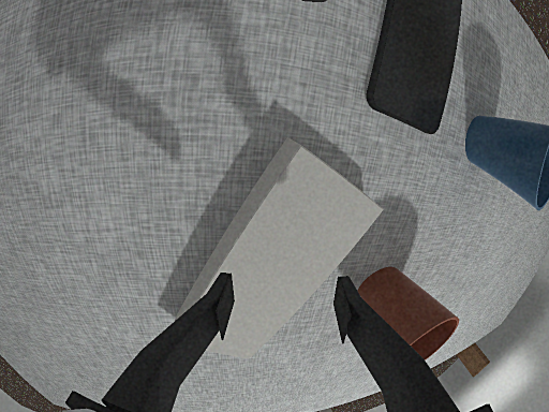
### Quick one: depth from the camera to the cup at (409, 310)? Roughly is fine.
Approx. 17cm

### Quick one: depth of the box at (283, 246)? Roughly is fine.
Approx. 15cm

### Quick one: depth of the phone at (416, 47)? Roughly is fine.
Approx. 13cm

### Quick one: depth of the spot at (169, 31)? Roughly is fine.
Approx. 11cm

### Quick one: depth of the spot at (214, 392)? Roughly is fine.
Approx. 28cm

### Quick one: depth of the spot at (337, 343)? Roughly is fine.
Approx. 27cm

